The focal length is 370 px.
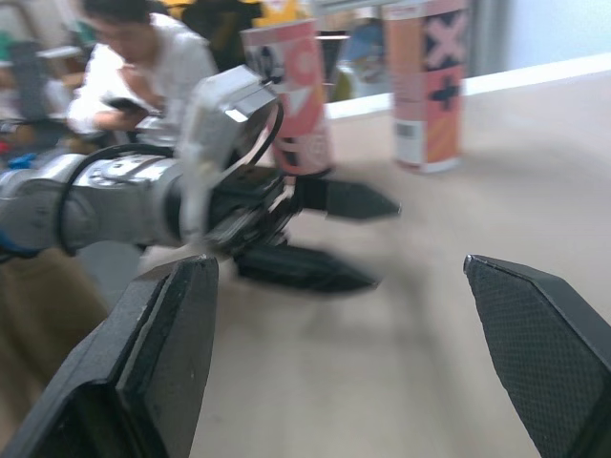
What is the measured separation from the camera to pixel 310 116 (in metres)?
0.379

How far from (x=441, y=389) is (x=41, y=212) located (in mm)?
276

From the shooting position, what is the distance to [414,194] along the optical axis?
1.169 ft

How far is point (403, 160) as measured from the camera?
398 millimetres

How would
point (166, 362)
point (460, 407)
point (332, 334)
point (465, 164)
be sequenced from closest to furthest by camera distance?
point (166, 362)
point (460, 407)
point (332, 334)
point (465, 164)

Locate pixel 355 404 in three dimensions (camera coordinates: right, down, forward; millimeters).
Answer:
(24, 87, 187)

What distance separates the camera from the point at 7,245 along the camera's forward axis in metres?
0.260

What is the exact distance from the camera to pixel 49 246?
0.882 ft

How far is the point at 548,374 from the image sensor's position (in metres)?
0.069

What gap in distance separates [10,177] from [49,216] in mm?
40

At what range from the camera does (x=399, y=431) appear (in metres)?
0.172

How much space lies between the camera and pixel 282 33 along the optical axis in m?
0.334

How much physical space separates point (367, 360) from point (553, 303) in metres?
0.150

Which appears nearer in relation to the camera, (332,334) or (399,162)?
(332,334)

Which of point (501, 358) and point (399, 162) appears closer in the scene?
point (501, 358)

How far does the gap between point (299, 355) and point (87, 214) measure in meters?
0.174

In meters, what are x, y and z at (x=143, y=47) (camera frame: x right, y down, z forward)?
(-0.424, -0.474, 0.956)

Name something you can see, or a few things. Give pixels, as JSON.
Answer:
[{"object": "seated person", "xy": [142, 68]}]
